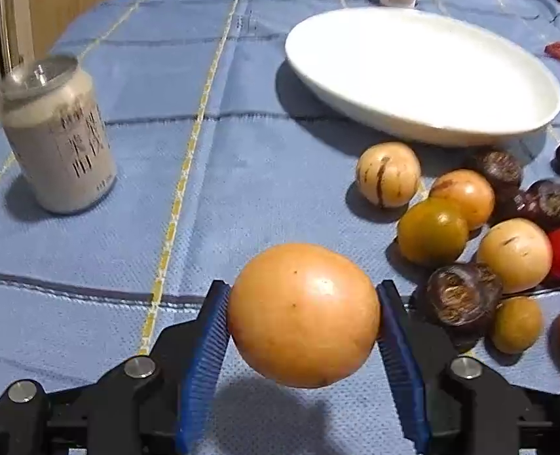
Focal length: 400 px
<question>From this vantage point, how far off is point column 388, row 309?</question>
<answer>About 0.104 meters from the camera.</answer>
<question>Guess how far the pale orange fruit seen at column 303, row 315 is from the lens.</question>
<answer>Close to 0.099 meters.</answer>
<question>In this picture, how far from the camera is point column 185, row 410?</question>
<answer>It's 0.071 meters away.</answer>
<question>closer one? point column 188, row 42 / point column 546, row 403</question>
<answer>Point column 546, row 403.</answer>
<question>What's the straight distance from point column 388, row 309 over to the pale orange fruit seen at column 303, row 315?</question>
<answer>Estimated: 0.024 meters.</answer>
<question>If you stretched a string from point column 185, row 410 straight to point column 267, row 364, how long would it be?</question>
<answer>Best guess: 0.035 meters.</answer>
<question>What distance is point column 325, row 193 from the camera at?</question>
<answer>The camera is 0.254 meters from point column 325, row 193.</answer>
